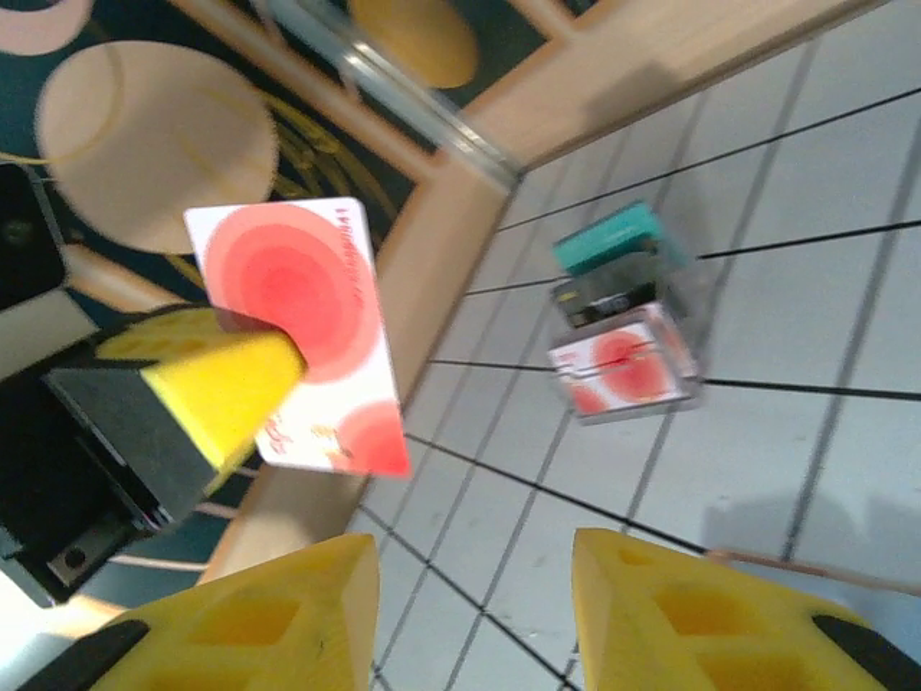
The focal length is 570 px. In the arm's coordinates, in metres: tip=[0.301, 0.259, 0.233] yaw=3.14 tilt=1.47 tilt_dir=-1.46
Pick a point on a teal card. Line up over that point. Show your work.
Teal card: at (612, 238)
Where the gripper would land: below the image
Gap right in the image ≈ 0.002 m
Gap up in the image ≈ 0.315 m
Image right, in the arm's axes = (cos(yaw), sin(yaw)) = (cos(3.14), sin(3.14)) = (-1.000, 0.002)
Image up, in the arm's axes = (-sin(yaw), cos(yaw)) = (-0.002, -1.000)
Move = gap right * image right + gap up * image up = 0.002 * (-1.000, 0.002) + 0.315 * (-0.002, -1.000) = (-0.003, -0.315) m
New position = tip + move = (0.301, 0.259) + (-0.003, -0.315) = (0.298, -0.056) m
Distance to move = sqrt((-0.003)^2 + (-0.315)^2) = 0.315 m
Lined up before the move (within 0.02 m)? 0.315 >= 0.02, so no
